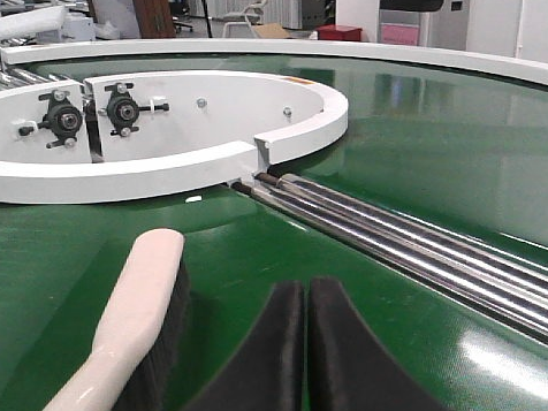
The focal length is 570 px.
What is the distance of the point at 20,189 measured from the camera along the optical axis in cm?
62.7

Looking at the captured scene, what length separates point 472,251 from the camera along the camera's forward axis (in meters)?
0.520

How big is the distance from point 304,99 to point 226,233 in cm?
51.0

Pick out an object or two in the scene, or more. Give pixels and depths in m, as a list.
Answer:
- broom (130, 324): 0.333 m

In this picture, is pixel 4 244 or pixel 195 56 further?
pixel 195 56

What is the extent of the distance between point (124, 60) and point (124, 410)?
1.367 meters

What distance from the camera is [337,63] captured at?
1476mm

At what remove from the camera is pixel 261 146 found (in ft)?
2.327

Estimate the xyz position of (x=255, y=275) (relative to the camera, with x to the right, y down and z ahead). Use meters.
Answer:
(-0.016, 0.060, 0.494)

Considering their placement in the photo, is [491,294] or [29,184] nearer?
[491,294]

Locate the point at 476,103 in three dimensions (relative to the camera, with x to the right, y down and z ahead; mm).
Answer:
(381, -193, 1047)

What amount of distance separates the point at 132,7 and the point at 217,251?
1723mm

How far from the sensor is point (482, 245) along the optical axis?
0.533 metres

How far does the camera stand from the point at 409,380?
0.085 meters

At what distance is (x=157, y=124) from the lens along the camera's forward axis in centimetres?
115.6

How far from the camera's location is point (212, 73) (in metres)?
1.150

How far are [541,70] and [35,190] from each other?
1032 mm

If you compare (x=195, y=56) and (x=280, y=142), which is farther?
(x=195, y=56)
